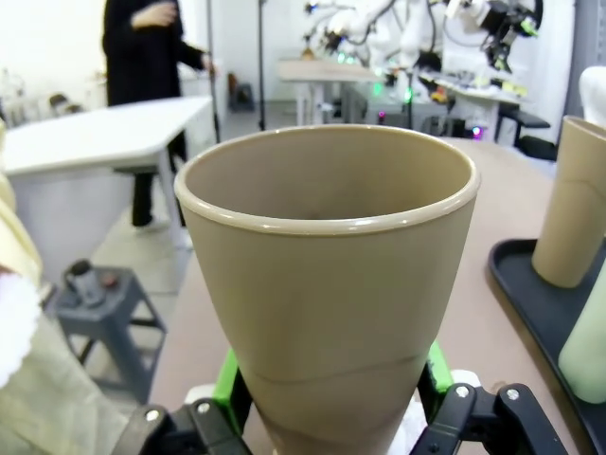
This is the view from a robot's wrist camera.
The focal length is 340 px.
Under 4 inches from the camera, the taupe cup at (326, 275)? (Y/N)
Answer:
Y.
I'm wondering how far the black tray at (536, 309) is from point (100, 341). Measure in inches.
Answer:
Approx. 40.6 inches.
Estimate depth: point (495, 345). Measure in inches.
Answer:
Approx. 9.1 inches.
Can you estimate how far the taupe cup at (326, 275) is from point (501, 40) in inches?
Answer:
Approx. 26.6 inches.
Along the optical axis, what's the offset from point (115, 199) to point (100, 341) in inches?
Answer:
Approx. -56.8 inches.
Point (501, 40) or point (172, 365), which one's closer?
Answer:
Point (172, 365).
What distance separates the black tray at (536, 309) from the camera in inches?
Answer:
Approx. 10.0 inches.
